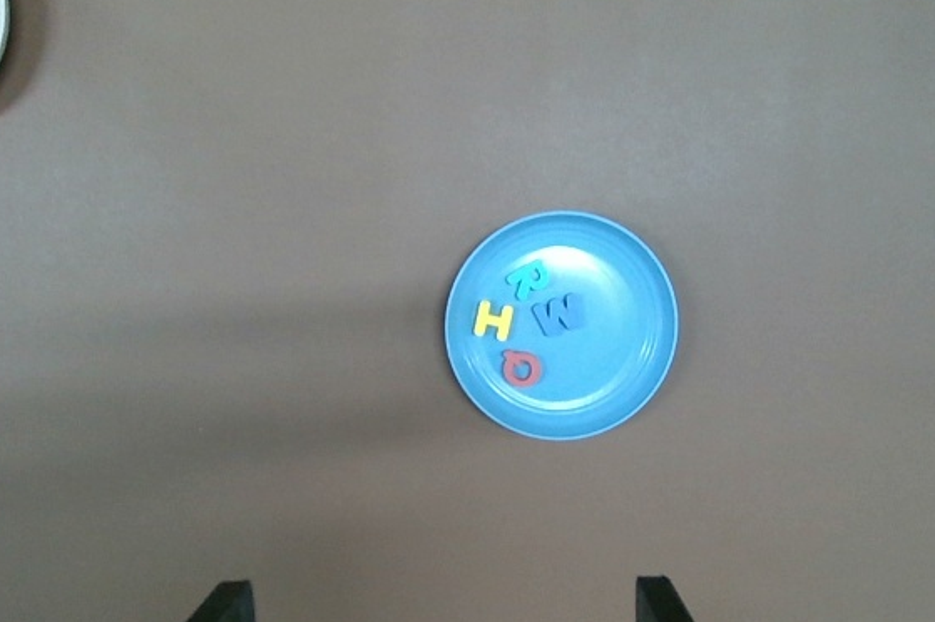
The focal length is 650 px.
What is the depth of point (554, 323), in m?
0.56
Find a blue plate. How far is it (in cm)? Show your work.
Location: (562, 325)
Endpoints: (445, 325), (678, 325)
Size in the image = 678 - 445 = 233 px
Real size ~ 19.7 cm
Depth = focal length * real size / size in the image = 650 * 19.7 / 233 = 55.0 cm
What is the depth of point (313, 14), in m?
0.53
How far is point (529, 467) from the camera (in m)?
0.60
